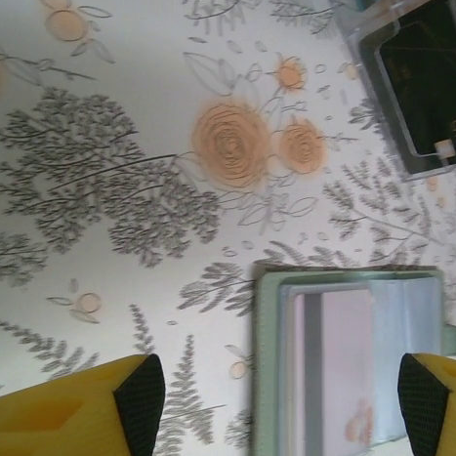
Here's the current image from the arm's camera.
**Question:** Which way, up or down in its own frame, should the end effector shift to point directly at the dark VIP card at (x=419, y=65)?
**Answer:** Up.

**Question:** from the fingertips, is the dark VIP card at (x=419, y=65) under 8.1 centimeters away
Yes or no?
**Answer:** No.

